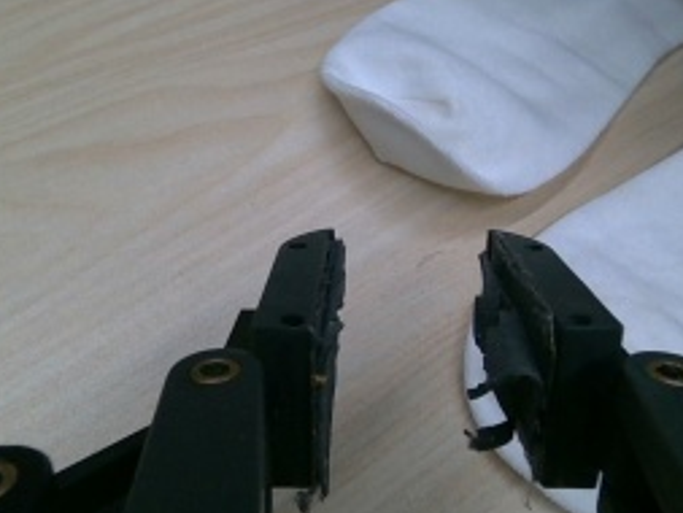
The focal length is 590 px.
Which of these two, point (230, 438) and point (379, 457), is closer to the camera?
point (230, 438)

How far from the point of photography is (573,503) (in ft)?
0.408

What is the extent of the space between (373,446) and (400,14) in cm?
14.4

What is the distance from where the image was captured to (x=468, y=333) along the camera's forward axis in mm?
143

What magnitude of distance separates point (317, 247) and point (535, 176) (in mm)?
95

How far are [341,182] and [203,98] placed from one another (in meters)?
0.049

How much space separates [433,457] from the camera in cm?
12.8

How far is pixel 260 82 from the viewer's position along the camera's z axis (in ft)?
0.585

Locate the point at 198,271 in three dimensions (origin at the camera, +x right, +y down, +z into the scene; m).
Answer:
(-0.035, 0.004, 0.145)

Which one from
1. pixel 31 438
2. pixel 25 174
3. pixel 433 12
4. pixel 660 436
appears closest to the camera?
pixel 660 436

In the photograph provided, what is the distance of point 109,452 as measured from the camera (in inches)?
2.72

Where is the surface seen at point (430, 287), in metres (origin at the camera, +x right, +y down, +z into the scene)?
(0.023, 0.008, 0.149)

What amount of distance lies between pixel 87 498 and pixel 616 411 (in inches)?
2.46

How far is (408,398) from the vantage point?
0.134m

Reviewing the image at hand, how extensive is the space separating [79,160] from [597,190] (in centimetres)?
14.7

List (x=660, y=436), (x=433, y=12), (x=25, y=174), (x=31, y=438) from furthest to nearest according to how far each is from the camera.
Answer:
(x=433, y=12)
(x=25, y=174)
(x=31, y=438)
(x=660, y=436)

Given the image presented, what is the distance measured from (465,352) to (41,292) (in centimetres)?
10.1

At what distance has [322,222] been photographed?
6.14 inches

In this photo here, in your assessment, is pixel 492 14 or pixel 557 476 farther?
pixel 492 14

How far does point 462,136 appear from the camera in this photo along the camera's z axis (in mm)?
169

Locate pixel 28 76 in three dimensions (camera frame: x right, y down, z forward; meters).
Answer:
(-0.090, -0.052, 0.170)

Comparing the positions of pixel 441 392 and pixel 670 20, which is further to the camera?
pixel 670 20

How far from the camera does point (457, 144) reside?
0.543 feet
